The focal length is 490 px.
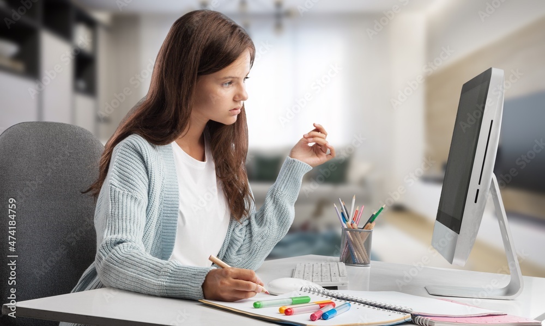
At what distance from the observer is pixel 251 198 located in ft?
3.98

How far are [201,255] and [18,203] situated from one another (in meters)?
0.40

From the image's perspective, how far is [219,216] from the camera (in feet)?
3.71

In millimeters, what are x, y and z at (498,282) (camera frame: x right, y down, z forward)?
(468, 247, 1013)

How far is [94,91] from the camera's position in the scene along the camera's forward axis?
4.43 meters

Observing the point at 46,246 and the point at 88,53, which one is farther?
the point at 88,53

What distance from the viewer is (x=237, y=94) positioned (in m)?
1.05

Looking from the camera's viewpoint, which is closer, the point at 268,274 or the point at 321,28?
the point at 268,274

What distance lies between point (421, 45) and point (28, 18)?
3.61m

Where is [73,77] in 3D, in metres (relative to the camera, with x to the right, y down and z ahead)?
(-1.77, -0.76, 4.34)

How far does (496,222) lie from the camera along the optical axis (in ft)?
11.3

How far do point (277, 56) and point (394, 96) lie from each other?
4.13 ft

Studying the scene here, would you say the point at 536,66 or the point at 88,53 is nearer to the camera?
the point at 536,66

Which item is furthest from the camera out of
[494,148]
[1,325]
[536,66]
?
[536,66]

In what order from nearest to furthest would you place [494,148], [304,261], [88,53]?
[494,148]
[304,261]
[88,53]

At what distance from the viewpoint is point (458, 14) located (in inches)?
184

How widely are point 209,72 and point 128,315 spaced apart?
0.56 m

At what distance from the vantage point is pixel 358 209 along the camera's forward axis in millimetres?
1307

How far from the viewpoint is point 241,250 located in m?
1.13

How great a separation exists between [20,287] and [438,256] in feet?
13.2

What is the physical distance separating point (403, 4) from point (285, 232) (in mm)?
4330

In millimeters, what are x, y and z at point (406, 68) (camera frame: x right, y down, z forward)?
(1361, -959, 4969)

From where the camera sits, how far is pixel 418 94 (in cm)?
498
